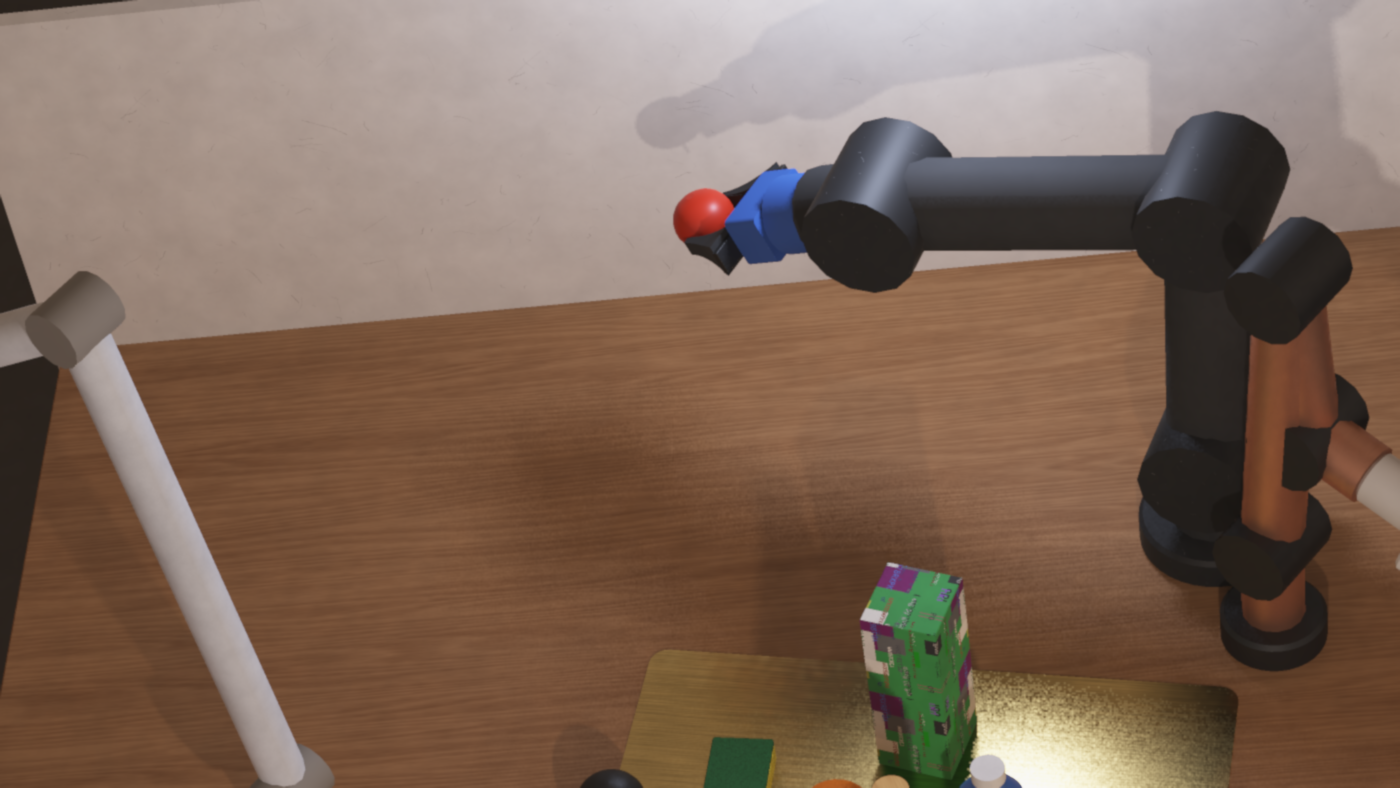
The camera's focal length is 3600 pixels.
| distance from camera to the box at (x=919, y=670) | 3.2m |
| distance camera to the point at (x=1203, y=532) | 3.4m |
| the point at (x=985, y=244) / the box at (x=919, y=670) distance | 0.4m |
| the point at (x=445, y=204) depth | 3.7m |
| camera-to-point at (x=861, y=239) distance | 3.2m |
